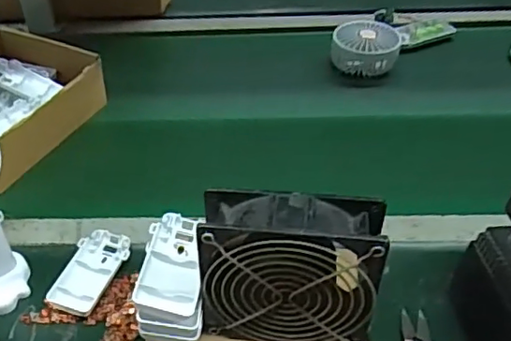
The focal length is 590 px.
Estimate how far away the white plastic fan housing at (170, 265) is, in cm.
44.8
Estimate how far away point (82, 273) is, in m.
0.554
